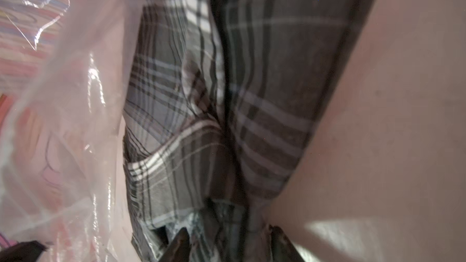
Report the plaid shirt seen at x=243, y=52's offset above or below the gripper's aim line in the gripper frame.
up: 8.5 centimeters
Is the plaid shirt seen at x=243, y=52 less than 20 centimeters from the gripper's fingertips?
yes
